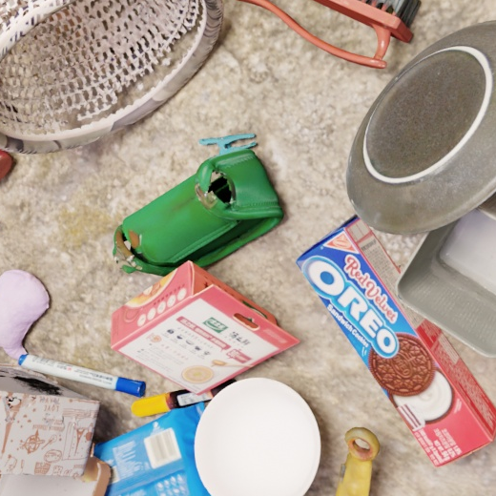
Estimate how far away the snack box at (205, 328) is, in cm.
78.2
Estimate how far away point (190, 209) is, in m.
0.720
